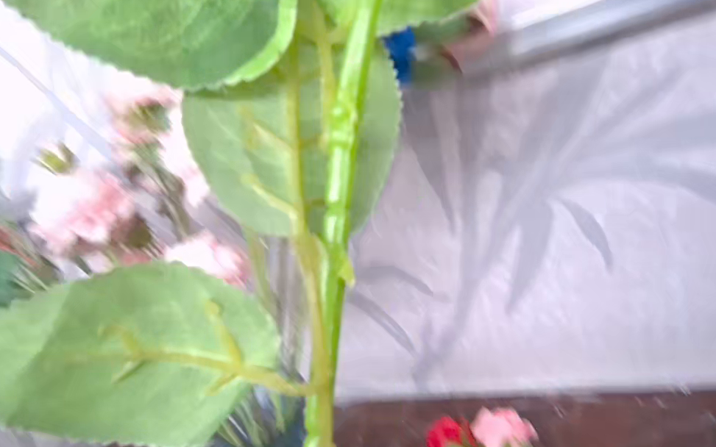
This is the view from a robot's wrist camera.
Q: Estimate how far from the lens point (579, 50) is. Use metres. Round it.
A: 0.48 m
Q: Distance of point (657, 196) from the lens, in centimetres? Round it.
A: 52 cm
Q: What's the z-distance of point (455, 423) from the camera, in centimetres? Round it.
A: 56 cm
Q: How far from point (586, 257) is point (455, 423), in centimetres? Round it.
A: 22 cm
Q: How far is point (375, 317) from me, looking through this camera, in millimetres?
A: 670 mm
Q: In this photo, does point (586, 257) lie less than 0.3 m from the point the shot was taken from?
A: No
